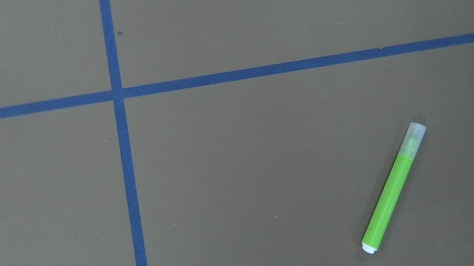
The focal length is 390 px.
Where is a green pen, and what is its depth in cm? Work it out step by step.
Position in the image: (371, 240)
Opposite edges: (366, 252), (418, 123)
Size in the image = sqrt((418 - 366)^2 + (252 - 123)^2) = 139 px
True size: about 13.5 cm
Distance from the camera = focal length * true size / size in the image = 390 * 13.5 / 139 = 37.9 cm
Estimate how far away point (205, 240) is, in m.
0.366
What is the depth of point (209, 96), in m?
0.381
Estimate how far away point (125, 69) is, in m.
0.377
